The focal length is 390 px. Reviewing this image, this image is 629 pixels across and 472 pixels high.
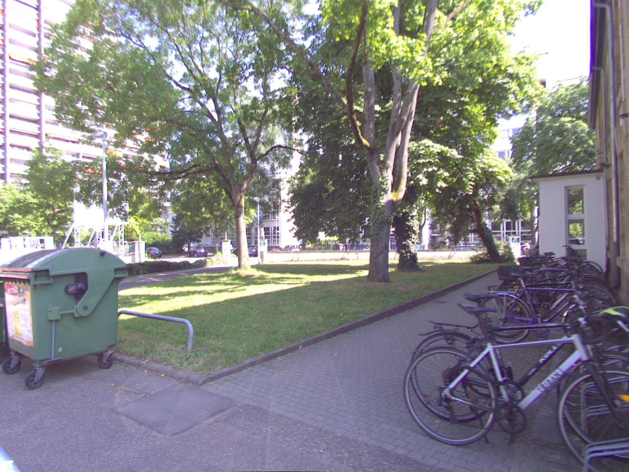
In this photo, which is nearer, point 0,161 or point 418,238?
point 418,238

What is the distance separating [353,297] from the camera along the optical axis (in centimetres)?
928

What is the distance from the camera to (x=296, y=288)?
11.0 metres

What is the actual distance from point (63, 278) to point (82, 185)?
12.0 metres

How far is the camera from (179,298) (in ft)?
31.4

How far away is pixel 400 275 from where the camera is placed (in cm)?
1558

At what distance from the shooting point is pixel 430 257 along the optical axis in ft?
96.3

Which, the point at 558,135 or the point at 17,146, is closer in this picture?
the point at 558,135

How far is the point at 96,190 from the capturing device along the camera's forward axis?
14060 mm

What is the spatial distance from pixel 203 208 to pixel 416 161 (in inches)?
556

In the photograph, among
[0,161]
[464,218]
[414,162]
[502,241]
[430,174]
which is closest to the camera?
[414,162]

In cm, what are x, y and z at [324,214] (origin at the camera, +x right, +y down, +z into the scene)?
(46, -94, 1839)

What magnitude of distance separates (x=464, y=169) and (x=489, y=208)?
24.1 ft

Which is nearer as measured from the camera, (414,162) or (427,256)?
(414,162)

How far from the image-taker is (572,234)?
15.2 metres

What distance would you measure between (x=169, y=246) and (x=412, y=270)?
158ft

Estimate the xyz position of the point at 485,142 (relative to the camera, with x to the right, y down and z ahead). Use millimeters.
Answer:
(8129, -4359, 19465)

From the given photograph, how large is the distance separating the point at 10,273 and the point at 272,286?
8.49m

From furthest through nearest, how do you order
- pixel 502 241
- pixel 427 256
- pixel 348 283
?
pixel 427 256 > pixel 502 241 > pixel 348 283

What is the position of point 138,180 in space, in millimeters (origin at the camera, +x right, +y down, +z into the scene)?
(-6804, -2070, 14699)

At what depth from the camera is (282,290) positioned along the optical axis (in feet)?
35.5

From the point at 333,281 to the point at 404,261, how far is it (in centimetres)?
581

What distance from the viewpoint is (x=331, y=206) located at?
61.0 feet
